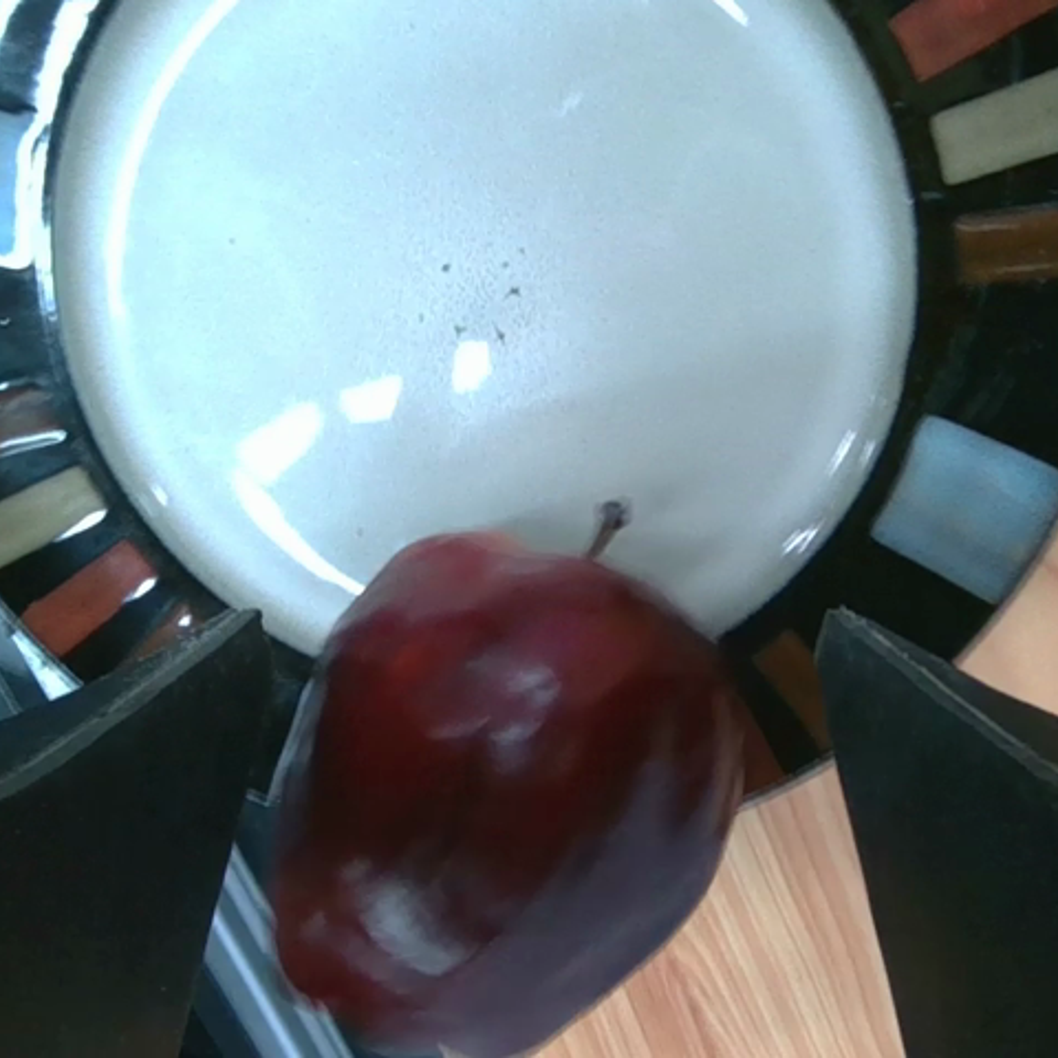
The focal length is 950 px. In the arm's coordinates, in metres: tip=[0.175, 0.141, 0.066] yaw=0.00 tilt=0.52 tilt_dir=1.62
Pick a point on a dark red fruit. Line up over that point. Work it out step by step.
Dark red fruit: at (514, 772)
Spot straight below the gripper: (542, 634)
Offset right in the picture ≈ -0.003 m
Offset up in the picture ≈ -0.009 m
Picture right, in the arm's axes = (cos(yaw), sin(yaw)) = (cos(0.00), sin(0.00)) = (1.000, 0.000)
Picture up, in the arm's axes = (-sin(yaw), cos(yaw)) = (0.000, 1.000)
Move = offset right · picture right + offset up · picture up = -0.003 · (1.000, 0.000) + (-0.009) · (0.000, 1.000) = (-0.003, -0.009) m
Target = tip + move = (0.175, 0.141) + (-0.003, -0.009) = (0.172, 0.132) m
Length of the move = √((-0.003)² + (-0.009)²) = 0.009 m
Lined up to begin with (within 0.02 m)? 0.009 < 0.02, so yes
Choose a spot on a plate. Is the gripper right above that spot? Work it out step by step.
Plate: at (344, 276)
Spot straight below the gripper: (542, 634)
Offset right in the picture ≈ -0.039 m
Offset up in the picture ≈ 0.051 m
Picture right, in the arm's axes = (cos(yaw), sin(yaw)) = (cos(0.00), sin(0.00)) = (1.000, 0.000)
Picture up, in the arm's axes = (-sin(yaw), cos(yaw)) = (0.000, 1.000)
Move = offset right · picture right + offset up · picture up = -0.039 · (1.000, 0.000) + 0.051 · (0.000, 1.000) = (-0.039, 0.051) m
Target = tip + move = (0.175, 0.141) + (-0.039, 0.051) = (0.136, 0.192) m
Length of the move = √((-0.039)² + 0.051²) = 0.064 m
Lined up (within 0.02 m)? 0.064 ≥ 0.02, so no
